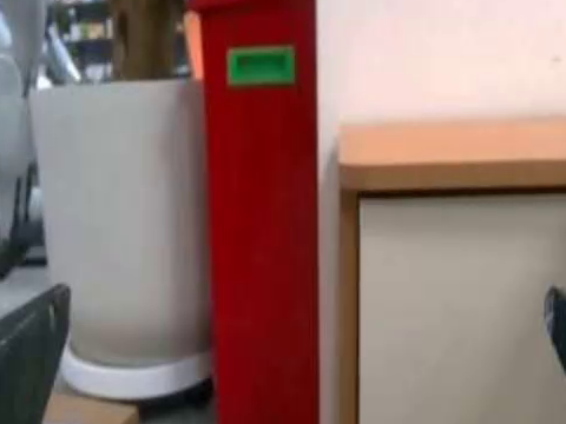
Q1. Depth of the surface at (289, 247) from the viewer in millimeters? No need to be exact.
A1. 909 mm.

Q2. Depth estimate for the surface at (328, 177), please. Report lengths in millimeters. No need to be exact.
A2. Depth: 735 mm.

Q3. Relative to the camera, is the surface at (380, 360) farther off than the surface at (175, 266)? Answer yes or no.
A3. No

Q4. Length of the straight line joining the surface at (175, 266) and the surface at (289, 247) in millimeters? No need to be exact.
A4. About 254 mm.

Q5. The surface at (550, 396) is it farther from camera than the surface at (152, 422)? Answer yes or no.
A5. No

